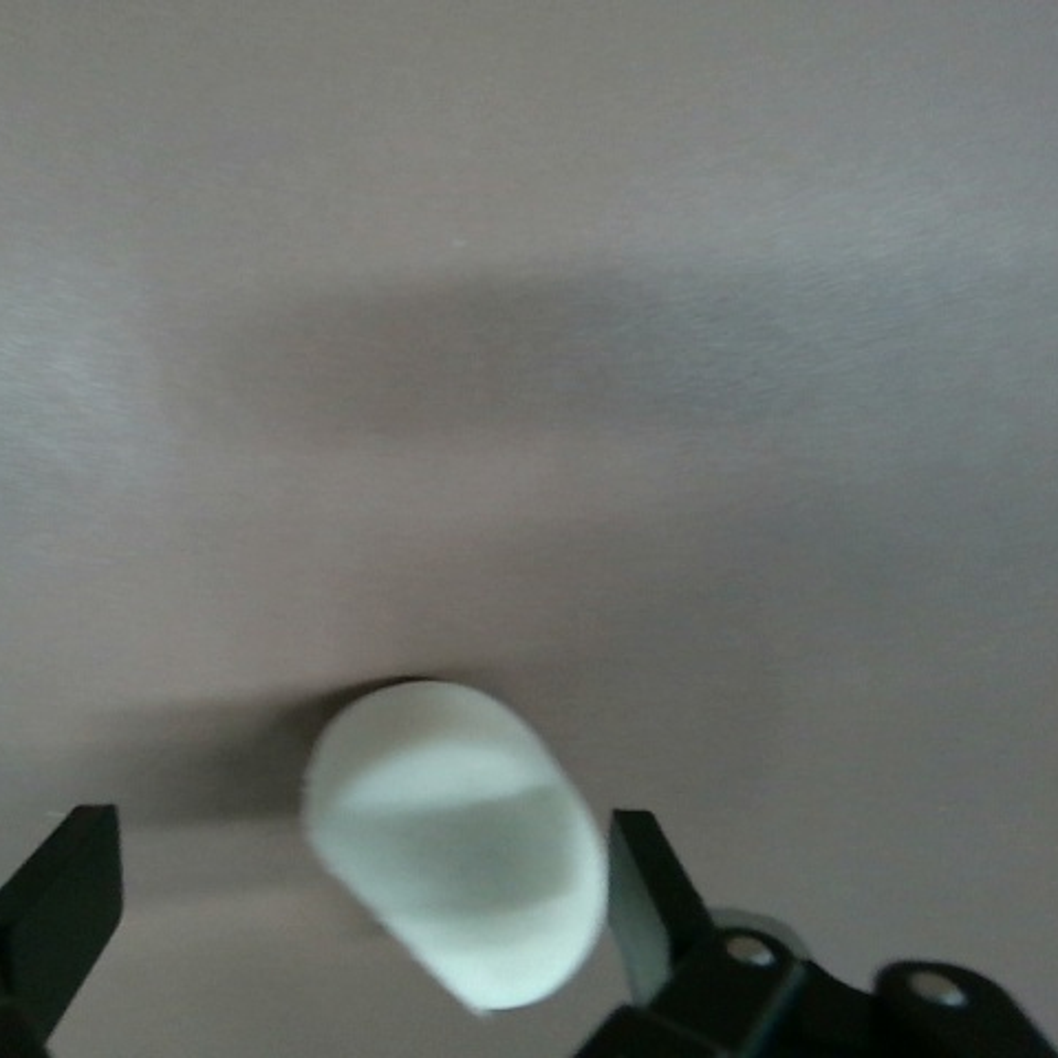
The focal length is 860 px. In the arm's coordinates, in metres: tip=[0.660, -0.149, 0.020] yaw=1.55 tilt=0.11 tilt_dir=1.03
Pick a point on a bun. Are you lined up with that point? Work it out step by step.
Bun: at (452, 871)
Where the gripper would land: (363, 861)
Gap right in the image ≈ 0.016 m
Gap up in the image ≈ 0.001 m
Image right, in the arm's axes = (cos(yaw), sin(yaw)) = (cos(1.55), sin(1.55)) = (0.021, 1.000)
Image up, in the arm's axes = (-sin(yaw), cos(yaw)) = (-1.000, 0.021)
Move = gap right × image right + gap up × image up = 0.016 × (0.021, 1.000) + 0.001 × (-1.000, 0.021) = (-0.001, 0.016) m
New position = tip + move = (0.660, -0.149) + (-0.001, 0.016) = (0.659, -0.133) m
Length of the move = √((-0.001)² + 0.016²) = 0.016 m
Lined up (within 0.02 m)? 0.016 < 0.02, so yes
